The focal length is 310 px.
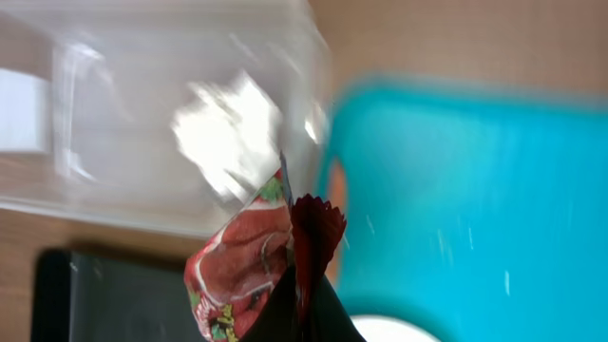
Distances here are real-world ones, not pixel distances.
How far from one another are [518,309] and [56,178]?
0.520 meters

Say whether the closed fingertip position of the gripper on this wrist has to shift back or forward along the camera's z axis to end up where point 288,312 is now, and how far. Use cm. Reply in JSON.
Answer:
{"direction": "back", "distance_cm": 3.0}

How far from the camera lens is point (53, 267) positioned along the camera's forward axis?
36.2cm

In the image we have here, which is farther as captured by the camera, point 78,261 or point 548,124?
point 78,261

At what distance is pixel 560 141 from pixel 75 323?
1.850 feet

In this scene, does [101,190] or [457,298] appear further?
[101,190]

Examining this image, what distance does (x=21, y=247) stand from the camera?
0.386m

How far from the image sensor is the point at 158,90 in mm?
336

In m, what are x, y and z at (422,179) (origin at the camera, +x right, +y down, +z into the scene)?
(0.112, 0.007, 0.293)

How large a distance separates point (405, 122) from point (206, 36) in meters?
0.220

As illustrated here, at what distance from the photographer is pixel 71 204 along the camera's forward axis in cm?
36.8

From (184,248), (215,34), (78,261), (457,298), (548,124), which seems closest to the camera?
(548,124)

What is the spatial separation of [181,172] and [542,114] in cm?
35.6

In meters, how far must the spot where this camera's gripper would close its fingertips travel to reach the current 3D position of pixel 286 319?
0.034

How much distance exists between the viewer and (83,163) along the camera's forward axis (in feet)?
1.183

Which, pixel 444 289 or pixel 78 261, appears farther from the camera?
pixel 78 261

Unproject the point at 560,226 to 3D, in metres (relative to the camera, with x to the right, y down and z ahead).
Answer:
(0.229, 0.049, 0.274)

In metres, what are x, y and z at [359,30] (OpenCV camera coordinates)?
(0.053, -0.137, 0.298)

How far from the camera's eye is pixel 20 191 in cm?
38.0

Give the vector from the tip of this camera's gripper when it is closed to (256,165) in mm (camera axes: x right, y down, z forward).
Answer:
(-47, -40, 210)

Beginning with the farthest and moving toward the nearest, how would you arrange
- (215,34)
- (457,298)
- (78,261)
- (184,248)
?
1. (78,261)
2. (184,248)
3. (215,34)
4. (457,298)

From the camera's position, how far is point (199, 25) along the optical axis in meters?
0.318

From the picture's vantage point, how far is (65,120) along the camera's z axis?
0.357 meters

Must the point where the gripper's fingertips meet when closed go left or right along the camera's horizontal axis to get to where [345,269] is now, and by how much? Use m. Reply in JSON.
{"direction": "right", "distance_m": 0.042}

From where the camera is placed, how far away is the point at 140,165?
347mm

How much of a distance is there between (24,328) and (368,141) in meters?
0.489

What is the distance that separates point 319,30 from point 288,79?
57mm
